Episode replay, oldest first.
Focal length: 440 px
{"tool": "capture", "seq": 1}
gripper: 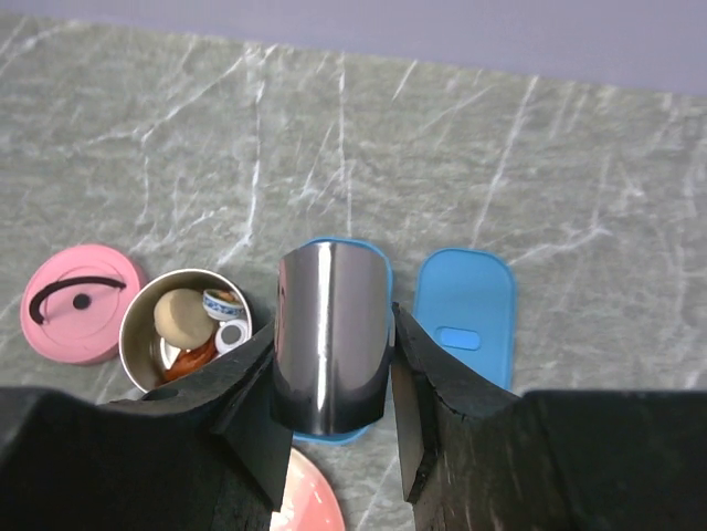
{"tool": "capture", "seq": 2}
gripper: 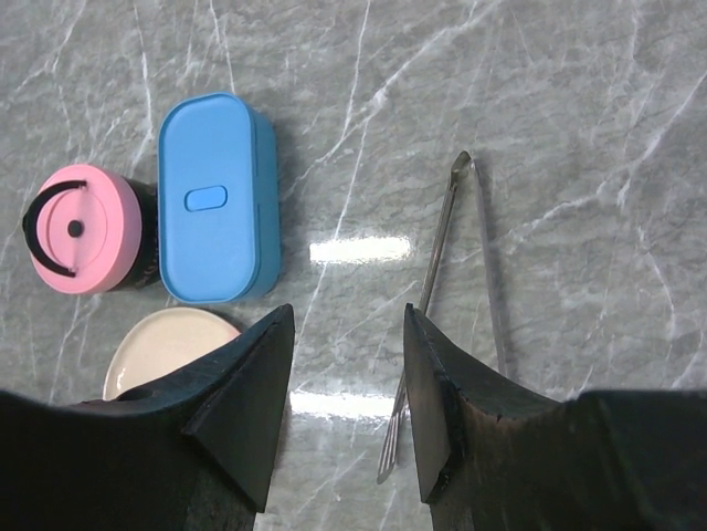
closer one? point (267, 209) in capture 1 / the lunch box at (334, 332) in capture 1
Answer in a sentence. The lunch box at (334, 332) in capture 1 is in front.
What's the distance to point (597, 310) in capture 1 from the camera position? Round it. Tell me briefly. Approximately 45 centimeters.
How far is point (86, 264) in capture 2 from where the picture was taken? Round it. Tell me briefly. 40 centimeters or so.
